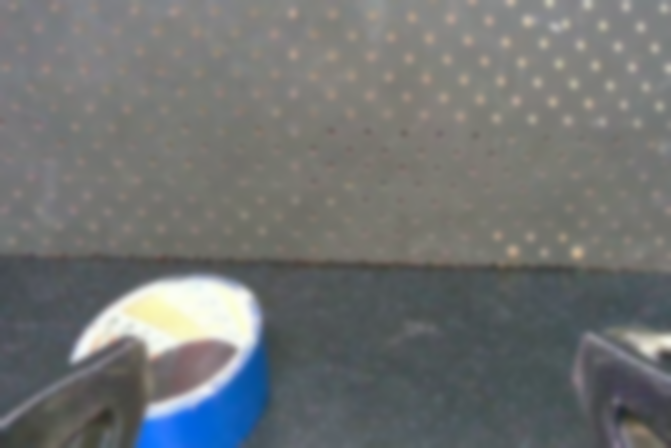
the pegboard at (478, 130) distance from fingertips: 246 mm.
